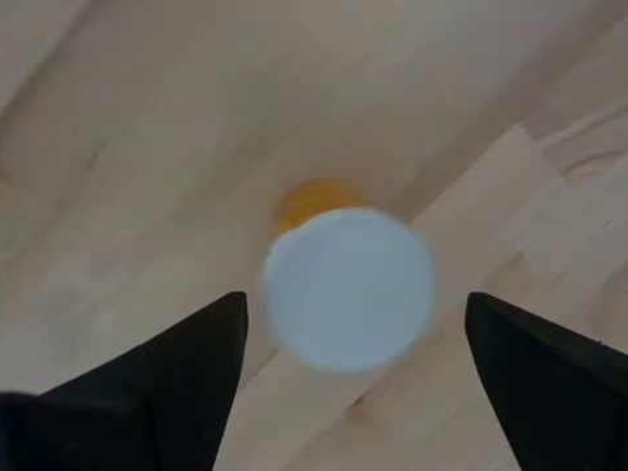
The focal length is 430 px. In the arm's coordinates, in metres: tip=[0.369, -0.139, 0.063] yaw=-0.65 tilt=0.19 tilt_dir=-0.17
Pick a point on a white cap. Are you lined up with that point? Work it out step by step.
White cap: at (349, 288)
Where the gripper would land: (359, 308)
Error right in the picture ≈ -0.002 m
Error up in the picture ≈ 0.005 m
Picture right, in the arm's axes = (cos(yaw), sin(yaw)) = (cos(-0.65), sin(-0.65)) = (0.796, -0.605)
Picture up, in the arm's axes = (-sin(yaw), cos(yaw)) = (0.605, 0.796)
Move = error right · picture right + error up · picture up = -0.002 · (0.796, -0.605) + 0.005 · (0.605, 0.796) = (0.001, 0.005) m
New position = tip + move = (0.369, -0.139) + (0.001, 0.005) = (0.370, -0.134) m
Length of the move = √(0.001² + 0.005²) = 0.005 m
Lined up (within 0.02 m)? 0.005 < 0.02, so yes
